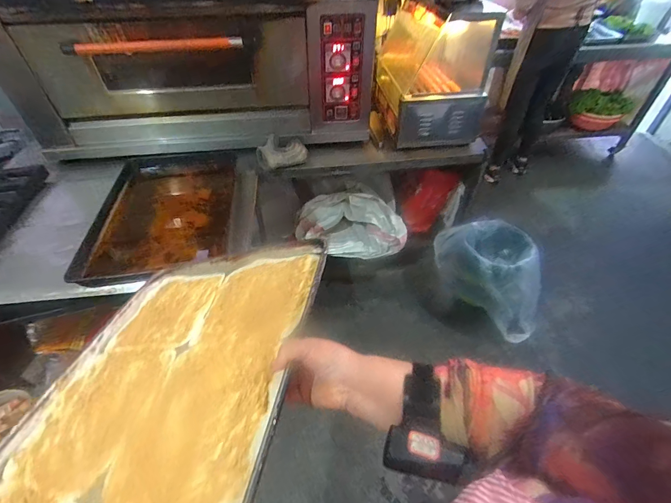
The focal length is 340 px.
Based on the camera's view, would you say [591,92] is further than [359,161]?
Yes

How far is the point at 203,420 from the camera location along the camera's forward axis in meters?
0.38

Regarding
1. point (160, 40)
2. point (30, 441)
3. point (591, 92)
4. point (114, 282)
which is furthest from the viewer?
point (591, 92)

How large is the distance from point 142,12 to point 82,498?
4.334ft

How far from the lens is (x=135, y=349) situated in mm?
531

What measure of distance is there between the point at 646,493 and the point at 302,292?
1.285 feet

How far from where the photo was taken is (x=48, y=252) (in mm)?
1165

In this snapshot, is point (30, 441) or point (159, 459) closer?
point (159, 459)

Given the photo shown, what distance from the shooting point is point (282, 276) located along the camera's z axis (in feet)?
1.84

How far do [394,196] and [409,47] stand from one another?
703mm

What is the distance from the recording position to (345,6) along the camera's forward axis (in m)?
1.07

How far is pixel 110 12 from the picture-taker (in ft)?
3.44

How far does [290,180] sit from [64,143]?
1.00 metres

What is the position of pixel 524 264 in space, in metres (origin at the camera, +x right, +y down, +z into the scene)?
(0.781, 0.053, 1.410)

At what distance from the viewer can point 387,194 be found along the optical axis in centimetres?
182.1

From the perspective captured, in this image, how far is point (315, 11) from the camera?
109.2cm

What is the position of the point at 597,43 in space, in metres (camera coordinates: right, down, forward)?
(1.618, -1.289, 2.087)

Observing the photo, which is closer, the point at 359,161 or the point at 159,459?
the point at 159,459

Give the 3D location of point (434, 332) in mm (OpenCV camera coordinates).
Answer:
(489, 397, 1677)

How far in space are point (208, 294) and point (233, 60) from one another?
3.354 feet

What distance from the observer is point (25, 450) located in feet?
1.43

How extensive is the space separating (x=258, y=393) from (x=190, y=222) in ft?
2.70

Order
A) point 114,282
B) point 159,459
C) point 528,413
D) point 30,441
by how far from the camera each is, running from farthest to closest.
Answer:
point 114,282, point 30,441, point 159,459, point 528,413
